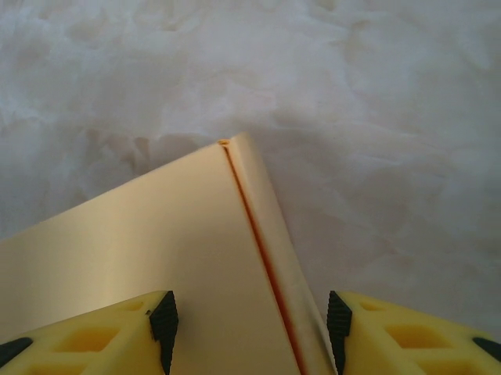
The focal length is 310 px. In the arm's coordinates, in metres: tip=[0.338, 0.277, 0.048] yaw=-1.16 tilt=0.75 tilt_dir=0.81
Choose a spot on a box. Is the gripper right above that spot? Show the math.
Box: at (157, 243)
Going straight down, the gripper lands at: (254, 306)
Error right in the picture: about -0.036 m
Error up in the picture: about 0.020 m
Picture right, in the arm's axes = (cos(yaw), sin(yaw)) = (cos(-1.16), sin(-1.16)) = (0.399, -0.917)
Picture up, in the arm's axes = (-sin(yaw), cos(yaw)) = (0.917, 0.399)
Move = error right * picture right + error up * picture up = -0.036 * (0.399, -0.917) + 0.020 * (0.917, 0.399) = (0.004, 0.041) m
Target = tip + move = (0.338, 0.277) + (0.004, 0.041) = (0.342, 0.318) m
Length of the move = sqrt(0.004^2 + 0.041^2) = 0.041 m
Lined up (within 0.02 m)? 0.041 >= 0.02, so no
